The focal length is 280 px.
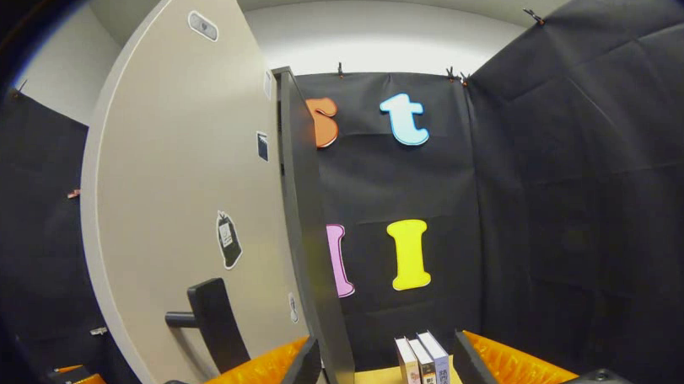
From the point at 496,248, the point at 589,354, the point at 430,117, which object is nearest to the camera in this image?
the point at 589,354

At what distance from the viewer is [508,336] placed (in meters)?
0.21

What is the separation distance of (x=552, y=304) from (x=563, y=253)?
2.14 inches

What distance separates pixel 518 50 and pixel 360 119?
18.8 centimetres

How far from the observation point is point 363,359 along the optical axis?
24.4cm

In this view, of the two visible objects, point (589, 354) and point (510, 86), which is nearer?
point (589, 354)

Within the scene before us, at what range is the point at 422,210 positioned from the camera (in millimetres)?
273

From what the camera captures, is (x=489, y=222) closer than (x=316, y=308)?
No

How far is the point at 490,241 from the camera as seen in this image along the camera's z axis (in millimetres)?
256

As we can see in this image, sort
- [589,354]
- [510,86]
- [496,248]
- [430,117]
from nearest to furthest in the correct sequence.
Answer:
[589,354]
[510,86]
[496,248]
[430,117]

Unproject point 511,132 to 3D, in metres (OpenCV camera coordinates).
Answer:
(0.162, -0.071, 0.223)

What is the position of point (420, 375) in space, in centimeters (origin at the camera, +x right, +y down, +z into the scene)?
(4.4, 12.7, 12.5)

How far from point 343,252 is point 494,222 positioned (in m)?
0.16

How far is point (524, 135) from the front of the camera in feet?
0.67

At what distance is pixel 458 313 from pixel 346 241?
159 mm

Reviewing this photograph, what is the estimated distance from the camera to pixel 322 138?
276mm

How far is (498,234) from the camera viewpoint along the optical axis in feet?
0.81

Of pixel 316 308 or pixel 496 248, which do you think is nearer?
pixel 316 308

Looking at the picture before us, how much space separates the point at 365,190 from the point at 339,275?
0.10 meters

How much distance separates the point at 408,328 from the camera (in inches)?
9.88

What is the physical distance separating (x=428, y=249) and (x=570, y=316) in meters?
0.16

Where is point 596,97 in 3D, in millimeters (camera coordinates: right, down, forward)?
(170, -83, 114)

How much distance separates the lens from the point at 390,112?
292 mm
